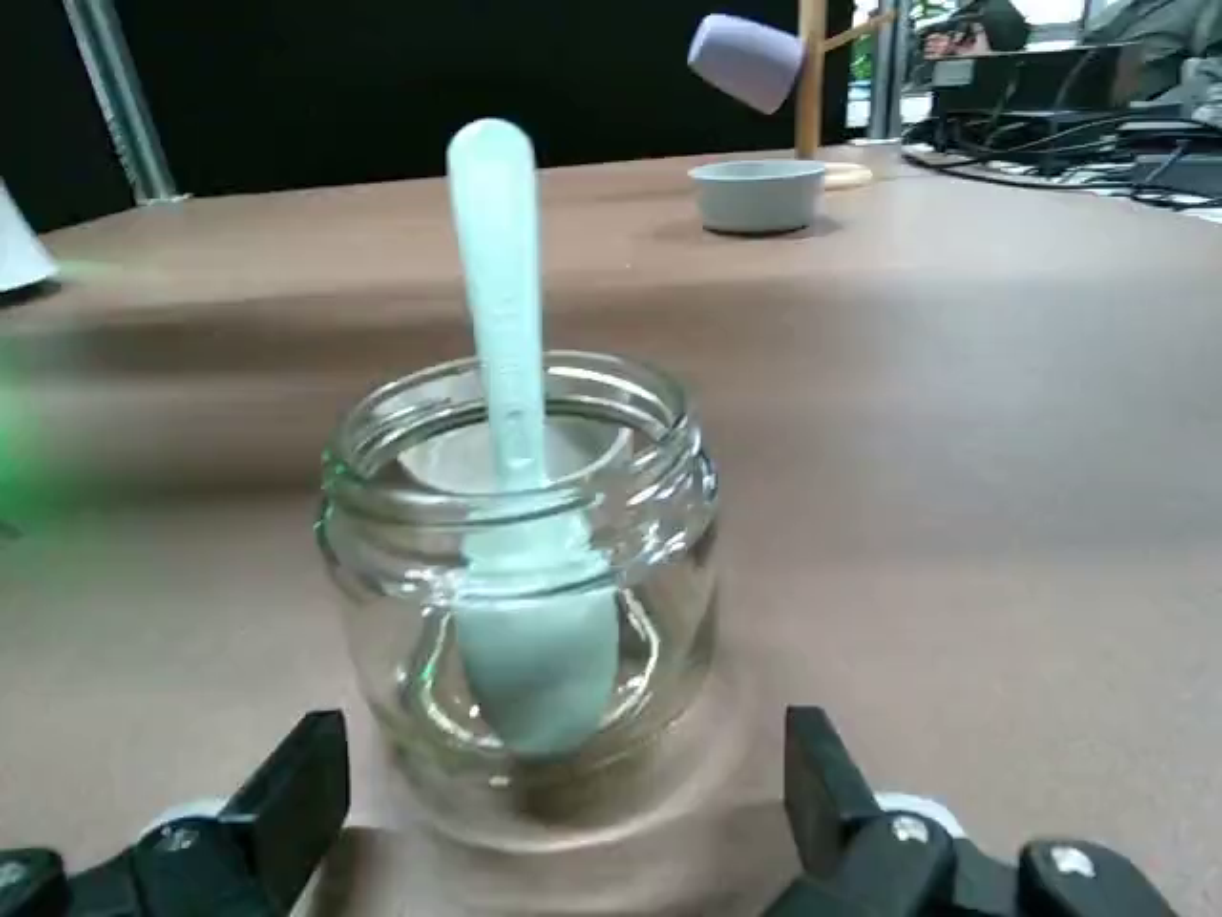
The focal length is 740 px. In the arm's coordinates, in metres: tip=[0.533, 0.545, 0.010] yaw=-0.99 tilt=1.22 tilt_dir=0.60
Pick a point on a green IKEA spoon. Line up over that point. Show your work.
Green IKEA spoon: at (514, 478)
Going straight down, the gripper lands at: (573, 720)
Offset right in the image ≈ -0.011 m
Offset up in the image ≈ 0.030 m
Image right, in the arm's axes = (cos(yaw), sin(yaw)) = (cos(-0.99), sin(-0.99)) = (0.549, -0.836)
Image up, in the arm's axes = (-sin(yaw), cos(yaw)) = (0.836, 0.549)
Move = offset right * image right + offset up * image up = -0.011 * (0.549, -0.836) + 0.030 * (0.836, 0.549) = (0.019, 0.026) m
Goal = tip + move = (0.533, 0.545) + (0.019, 0.026) = (0.552, 0.571) m
Length of the move = sqrt(0.019^2 + 0.026^2) = 0.032 m
Lined up before moving (within 0.02 m)? 0.032 >= 0.02, so no
